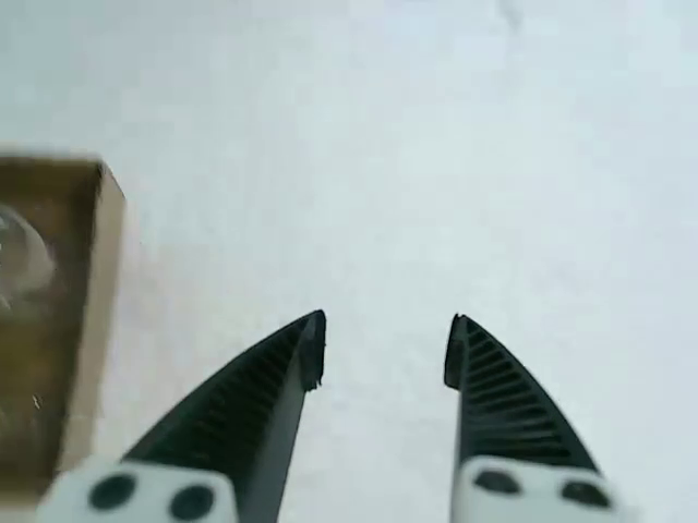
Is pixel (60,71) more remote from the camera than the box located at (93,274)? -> Yes.
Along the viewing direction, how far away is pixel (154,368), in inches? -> ~9.9 in.
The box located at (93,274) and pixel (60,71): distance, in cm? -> ~15.5 cm.
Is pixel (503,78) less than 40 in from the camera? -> Yes.
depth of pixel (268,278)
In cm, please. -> ~27.9 cm.
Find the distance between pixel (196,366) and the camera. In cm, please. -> ~25.5 cm.
